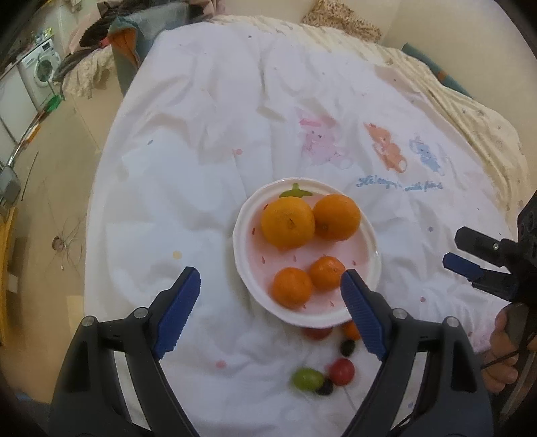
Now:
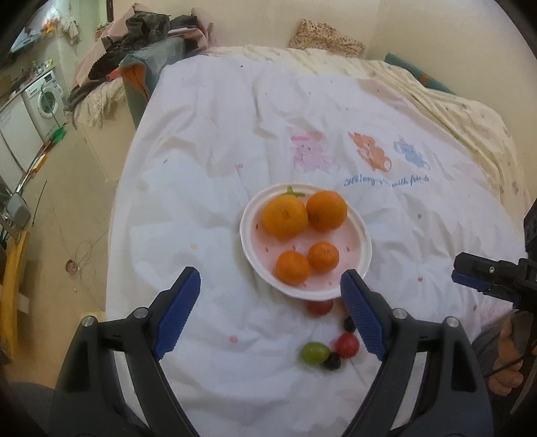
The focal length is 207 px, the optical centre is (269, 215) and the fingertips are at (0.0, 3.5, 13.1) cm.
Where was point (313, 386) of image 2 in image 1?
[303, 410]
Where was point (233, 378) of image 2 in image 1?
[220, 403]
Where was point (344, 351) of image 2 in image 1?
[338, 378]
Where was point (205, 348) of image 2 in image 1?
[189, 374]
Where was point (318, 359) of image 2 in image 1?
[310, 386]
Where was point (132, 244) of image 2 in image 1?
[109, 245]
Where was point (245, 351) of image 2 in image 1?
[233, 376]
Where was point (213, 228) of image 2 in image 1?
[202, 230]
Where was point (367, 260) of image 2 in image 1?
[374, 279]
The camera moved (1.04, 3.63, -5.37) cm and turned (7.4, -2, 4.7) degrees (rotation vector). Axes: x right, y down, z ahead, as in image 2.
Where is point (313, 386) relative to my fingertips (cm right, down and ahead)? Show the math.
Match in image 1: (303, 410)
Lens distortion: too large to triangulate
Depth by eye: about 17.6 cm
Right of the camera: about 5.1 cm
Down from the camera: about 19.7 cm
Offset = (right, down, depth) - fingertips = (5.1, 19.7, 17.6) - (0.0, 3.5, 13.1) = (5.1, 16.2, 4.5) cm
Would the fingertips close on that exact spot? no
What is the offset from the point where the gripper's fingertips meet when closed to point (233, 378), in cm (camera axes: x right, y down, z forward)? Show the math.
Match in image 1: (220, 403)
Lens distortion: too large to triangulate
Depth by eye: about 17.0 cm
Right of the camera: about -3.9 cm
Down from the camera: about 17.5 cm
Offset = (right, down, depth) - fingertips = (-3.9, 17.5, 17.0) - (0.0, 3.5, 13.1) = (-3.9, 14.0, 3.9) cm
Would the fingertips close on that exact spot? no
